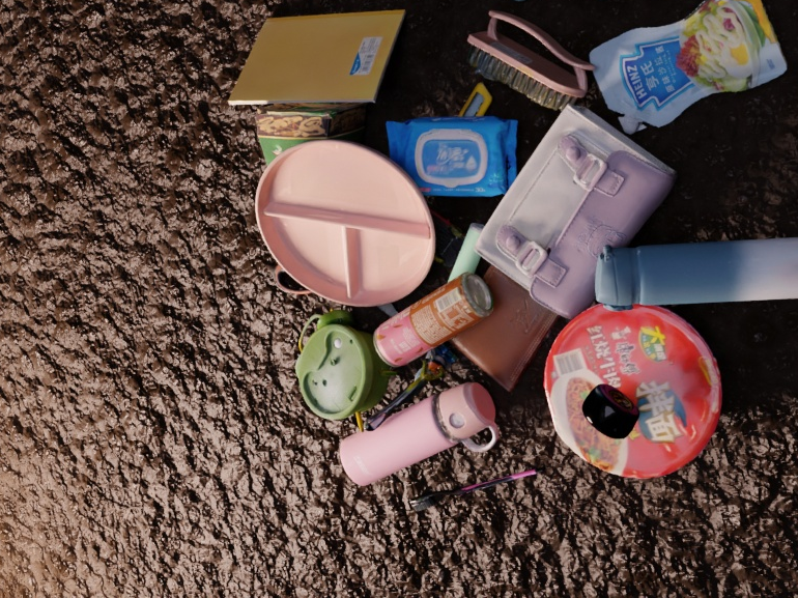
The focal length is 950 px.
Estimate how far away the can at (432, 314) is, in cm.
111.6
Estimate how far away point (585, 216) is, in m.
1.004
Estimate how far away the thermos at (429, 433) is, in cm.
116.2
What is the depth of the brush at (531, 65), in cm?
107.6
